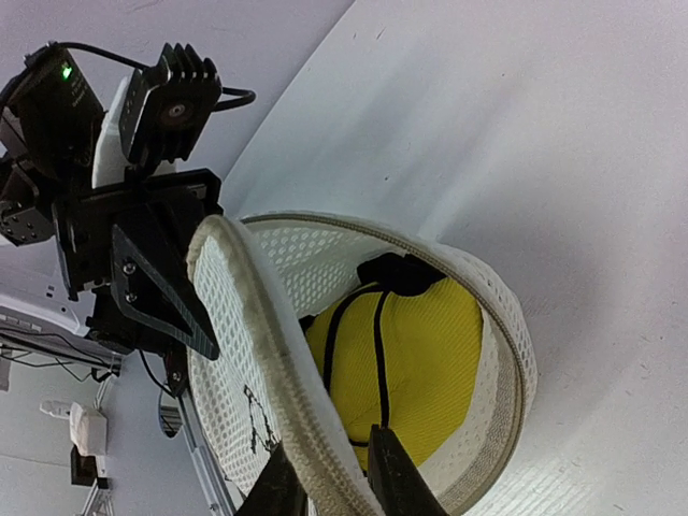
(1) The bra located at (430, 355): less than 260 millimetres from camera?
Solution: Yes.
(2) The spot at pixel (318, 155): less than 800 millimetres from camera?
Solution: Yes.
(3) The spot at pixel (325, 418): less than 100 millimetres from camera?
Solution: Yes.
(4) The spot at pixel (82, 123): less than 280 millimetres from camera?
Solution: Yes.
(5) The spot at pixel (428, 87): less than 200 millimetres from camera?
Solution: No.
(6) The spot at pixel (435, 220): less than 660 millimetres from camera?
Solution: Yes.
